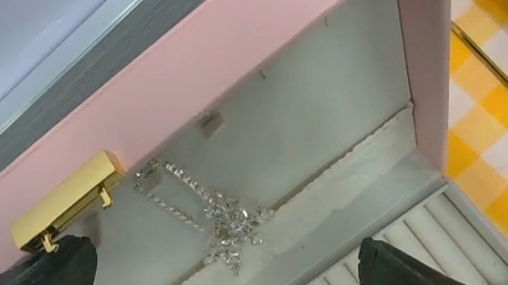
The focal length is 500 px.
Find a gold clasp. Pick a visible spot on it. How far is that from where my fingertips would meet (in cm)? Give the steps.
Where the fingertips would meet: at (225, 248), depth ≈ 14.9 cm
Gold clasp: at (35, 234), depth ≈ 12.4 cm
Forward = object depth − fingertip depth = 12.4 − 14.9 = -2.5 cm
Right of the fingertips ≈ -4.6 cm
Down from the fingertips ≈ -0.6 cm
Straight-line distance = √(forward² + right² + down²) = √((-2.5)² + (-4.6)² + (-0.6)²) = 5.3 cm
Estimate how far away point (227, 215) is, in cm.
20.2
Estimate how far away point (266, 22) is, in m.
0.123
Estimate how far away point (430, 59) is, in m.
0.175
